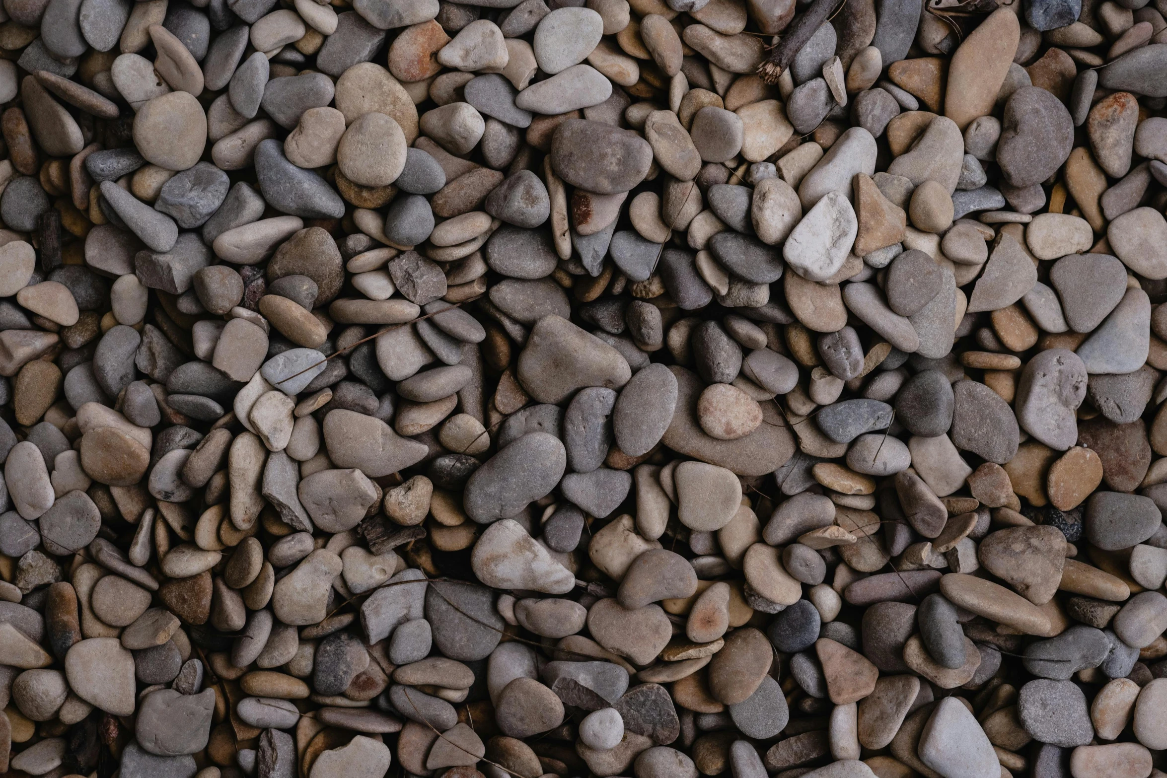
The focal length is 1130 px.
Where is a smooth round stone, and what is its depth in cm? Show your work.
Pixel: (599, 156)
Edge pixels: (551, 146), (648, 167)
Apparent size = √((648 − 551)² + (167 − 146)²) = 99 px
Actual size ≈ 4.0 cm
Depth = focal length × actual size / apparent size = 1130 × 4.0 / 99 = 45.7 cm
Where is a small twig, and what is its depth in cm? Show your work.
Pixel: (370, 338)
Edge pixels: (274, 383), (480, 294)
Apparent size = √((480 − 274)² + (383 − 294)²) = 224 px
Actual size ≈ 9.4 cm
Depth = focal length × actual size / apparent size = 1130 × 9.4 / 224 = 47.4 cm
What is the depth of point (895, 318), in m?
0.469
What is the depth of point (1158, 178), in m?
0.486
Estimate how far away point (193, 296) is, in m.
0.474
